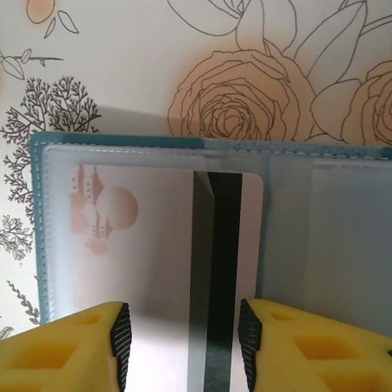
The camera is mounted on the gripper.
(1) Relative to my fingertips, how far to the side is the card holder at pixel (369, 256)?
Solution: 4.2 centimeters right
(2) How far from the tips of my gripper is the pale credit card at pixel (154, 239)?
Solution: 2.3 centimeters
